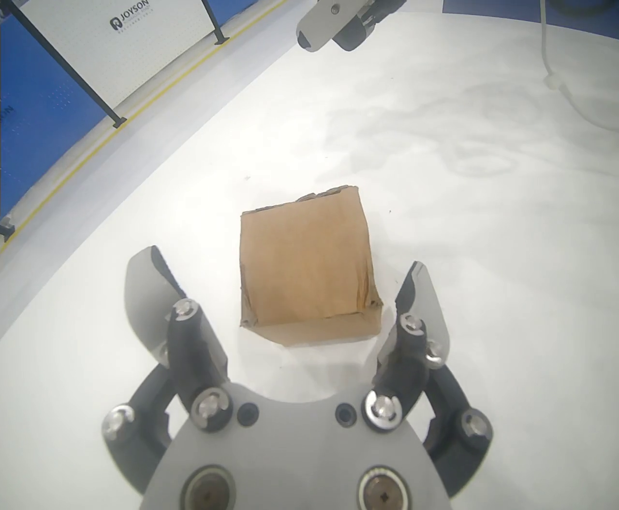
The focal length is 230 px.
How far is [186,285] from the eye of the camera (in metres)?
0.26

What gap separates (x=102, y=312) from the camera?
0.893ft

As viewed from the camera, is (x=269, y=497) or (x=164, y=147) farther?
(x=164, y=147)

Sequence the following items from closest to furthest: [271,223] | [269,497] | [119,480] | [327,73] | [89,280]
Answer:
[269,497] → [271,223] → [119,480] → [89,280] → [327,73]

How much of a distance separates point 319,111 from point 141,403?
374 millimetres

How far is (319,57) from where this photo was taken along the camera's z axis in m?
0.41

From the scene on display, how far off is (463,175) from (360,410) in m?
0.25

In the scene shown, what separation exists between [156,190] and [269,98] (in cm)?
24.1

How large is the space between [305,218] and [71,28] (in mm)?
2849

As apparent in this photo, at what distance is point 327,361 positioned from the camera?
182mm

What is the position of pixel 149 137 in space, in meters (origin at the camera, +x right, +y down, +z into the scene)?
(-1.279, -0.988, 1.891)

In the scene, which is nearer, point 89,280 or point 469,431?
point 469,431

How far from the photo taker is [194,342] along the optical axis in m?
0.08

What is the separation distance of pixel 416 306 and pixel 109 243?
15.95 inches

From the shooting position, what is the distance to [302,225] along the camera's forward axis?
0.14 meters

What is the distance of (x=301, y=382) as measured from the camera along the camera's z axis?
181 mm

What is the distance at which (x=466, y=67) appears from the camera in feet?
0.96

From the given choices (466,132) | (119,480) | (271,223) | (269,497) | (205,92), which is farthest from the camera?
(205,92)

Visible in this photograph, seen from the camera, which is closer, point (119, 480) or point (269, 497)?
point (269, 497)

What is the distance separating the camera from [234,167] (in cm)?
32.7

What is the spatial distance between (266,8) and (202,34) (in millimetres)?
910

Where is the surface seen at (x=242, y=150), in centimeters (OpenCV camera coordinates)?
(-8.7, -15.4, 33.9)

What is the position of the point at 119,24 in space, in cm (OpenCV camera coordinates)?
(-153.8, -195.4, 173.6)
